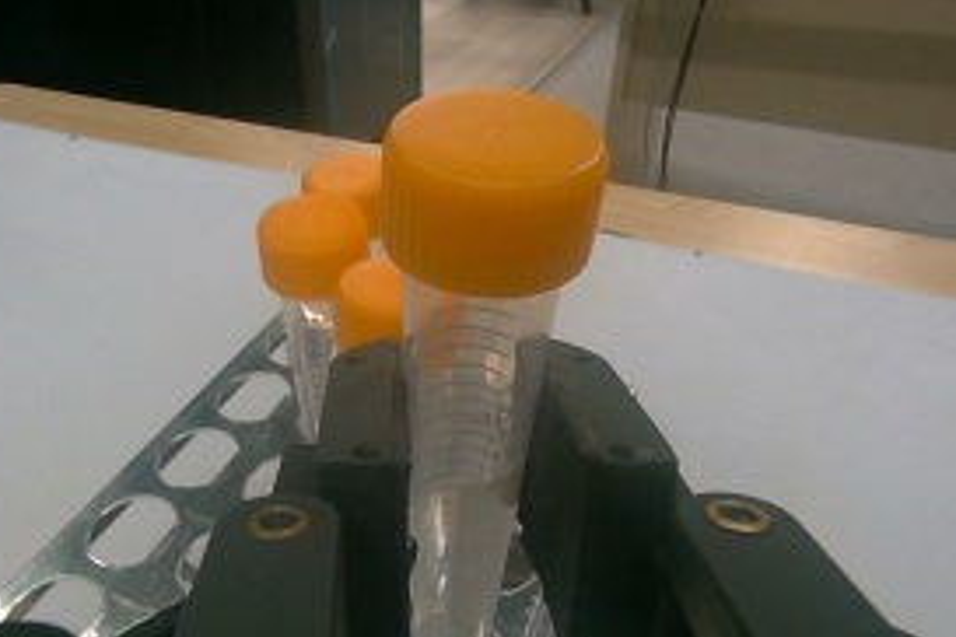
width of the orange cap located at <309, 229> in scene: 19 mm
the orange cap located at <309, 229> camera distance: 140 mm
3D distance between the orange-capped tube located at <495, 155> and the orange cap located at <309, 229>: 85 mm
